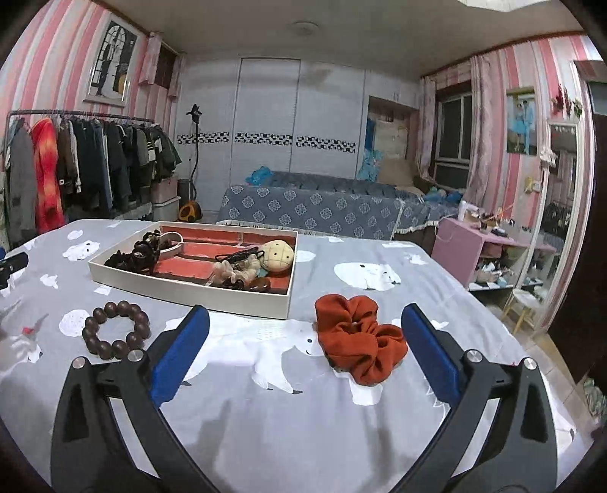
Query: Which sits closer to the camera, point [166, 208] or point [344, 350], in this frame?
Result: Should be point [344, 350].
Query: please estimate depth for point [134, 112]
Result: That's 6.6 ft.
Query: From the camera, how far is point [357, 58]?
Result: Roughly 9.0 ft.
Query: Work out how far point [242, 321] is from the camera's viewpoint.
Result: Point [242, 321] sits about 0.8 ft away.
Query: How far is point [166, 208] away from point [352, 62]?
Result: Looks like 11.4 ft.
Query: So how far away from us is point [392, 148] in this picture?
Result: That's 11.2 ft.
